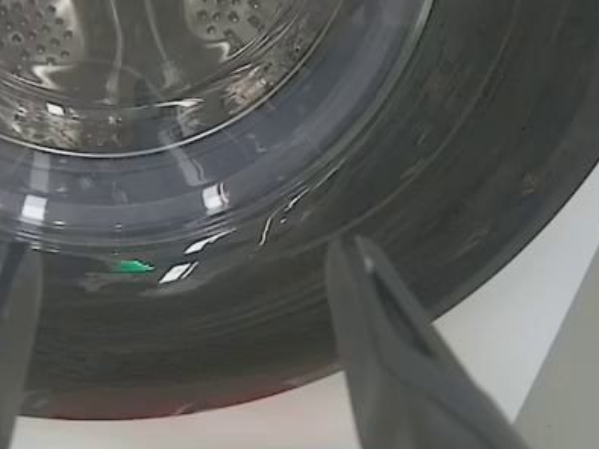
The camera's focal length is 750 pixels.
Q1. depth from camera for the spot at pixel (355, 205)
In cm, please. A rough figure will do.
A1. Estimated at 39 centimetres.

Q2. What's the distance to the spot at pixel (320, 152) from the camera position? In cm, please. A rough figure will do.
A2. 40 centimetres from the camera.

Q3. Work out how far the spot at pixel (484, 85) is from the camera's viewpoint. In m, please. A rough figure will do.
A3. The depth is 0.35 metres.

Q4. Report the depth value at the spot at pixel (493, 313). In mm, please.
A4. I'd say 489 millimetres.

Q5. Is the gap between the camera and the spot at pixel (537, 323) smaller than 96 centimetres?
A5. yes

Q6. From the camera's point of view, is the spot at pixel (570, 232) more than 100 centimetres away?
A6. no

